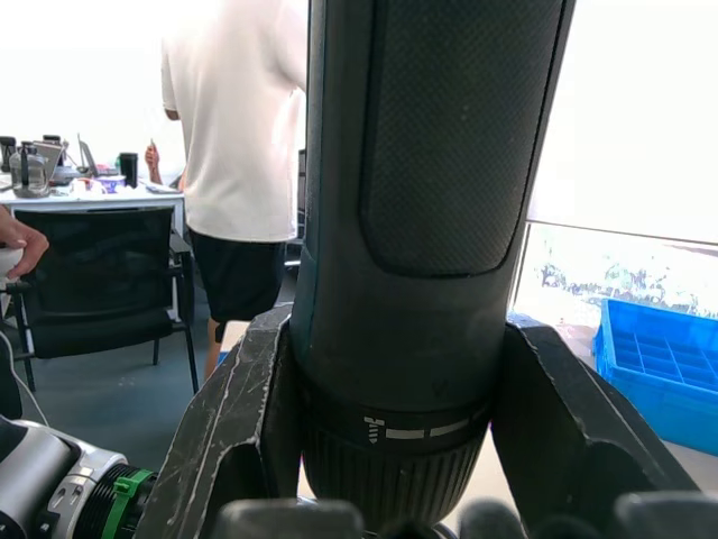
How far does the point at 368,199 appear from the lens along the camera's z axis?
6.0 cm

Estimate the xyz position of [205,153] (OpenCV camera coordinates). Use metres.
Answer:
(-0.349, -0.256, 1.009)

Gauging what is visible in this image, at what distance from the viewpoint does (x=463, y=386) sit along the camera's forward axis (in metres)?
0.07

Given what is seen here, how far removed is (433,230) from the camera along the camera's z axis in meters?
0.06

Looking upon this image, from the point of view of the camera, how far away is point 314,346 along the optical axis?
0.07 m

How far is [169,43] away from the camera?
100.1 cm

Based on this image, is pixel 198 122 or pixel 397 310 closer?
pixel 397 310

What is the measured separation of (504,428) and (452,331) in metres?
0.02

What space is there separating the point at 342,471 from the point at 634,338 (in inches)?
29.27

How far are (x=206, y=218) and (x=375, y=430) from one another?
40.75 inches

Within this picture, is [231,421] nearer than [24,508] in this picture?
Yes

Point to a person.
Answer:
[236,146]

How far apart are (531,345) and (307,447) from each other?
42 mm

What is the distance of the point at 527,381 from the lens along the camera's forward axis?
71 millimetres

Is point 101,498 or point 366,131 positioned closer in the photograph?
point 366,131

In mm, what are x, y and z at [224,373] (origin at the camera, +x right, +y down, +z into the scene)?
(-21, 17, 68)

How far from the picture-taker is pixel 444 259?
6.3 centimetres

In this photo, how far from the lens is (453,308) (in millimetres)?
66
